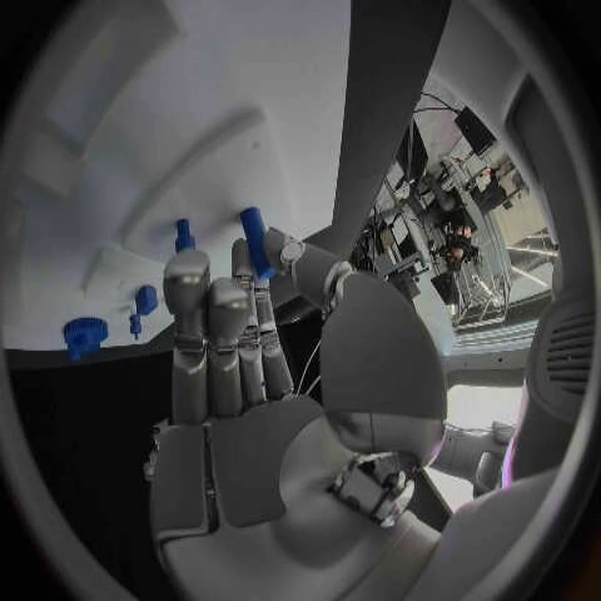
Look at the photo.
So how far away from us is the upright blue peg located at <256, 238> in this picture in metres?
around 0.111m
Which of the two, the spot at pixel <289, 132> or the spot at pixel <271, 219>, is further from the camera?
the spot at pixel <271, 219>
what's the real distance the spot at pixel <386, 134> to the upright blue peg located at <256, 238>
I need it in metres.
around 0.129m
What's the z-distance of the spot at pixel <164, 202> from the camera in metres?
around 0.073m
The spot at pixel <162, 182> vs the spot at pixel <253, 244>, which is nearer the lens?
the spot at pixel <162, 182>
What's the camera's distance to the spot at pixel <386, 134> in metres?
around 0.103m
